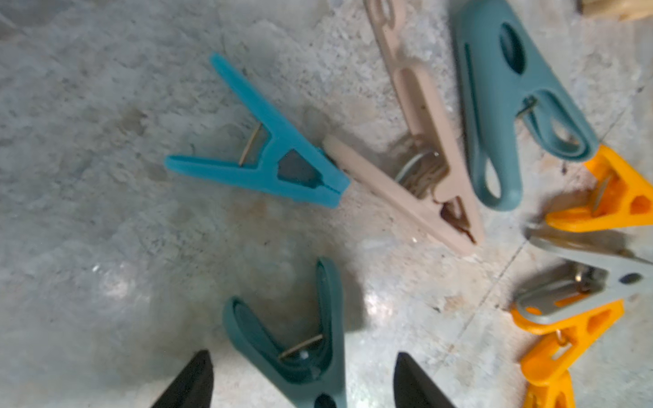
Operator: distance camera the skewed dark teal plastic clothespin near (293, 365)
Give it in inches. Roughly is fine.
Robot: 4
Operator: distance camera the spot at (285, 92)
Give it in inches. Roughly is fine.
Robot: 3
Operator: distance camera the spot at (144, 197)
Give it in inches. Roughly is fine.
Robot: 3
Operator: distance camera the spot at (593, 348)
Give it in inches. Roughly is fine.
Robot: 6
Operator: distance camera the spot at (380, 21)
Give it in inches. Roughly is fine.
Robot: 3
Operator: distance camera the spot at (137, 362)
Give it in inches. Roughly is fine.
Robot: 4
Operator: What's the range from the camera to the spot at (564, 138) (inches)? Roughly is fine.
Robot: 4
